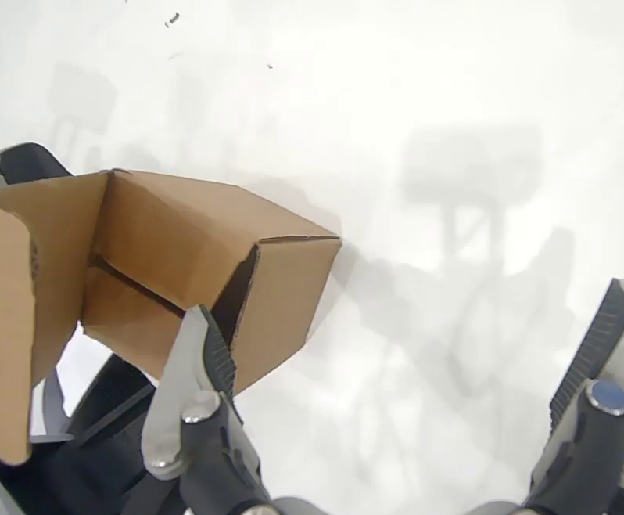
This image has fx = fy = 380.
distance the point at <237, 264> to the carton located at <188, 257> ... 2.3 cm
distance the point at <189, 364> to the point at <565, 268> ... 17.0 cm
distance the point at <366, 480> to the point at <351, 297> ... 11.9 cm
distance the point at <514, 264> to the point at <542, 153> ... 5.6 cm
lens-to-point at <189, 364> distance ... 10.1 cm
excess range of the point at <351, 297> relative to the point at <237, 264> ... 7.2 cm
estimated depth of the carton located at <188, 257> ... 15.5 cm
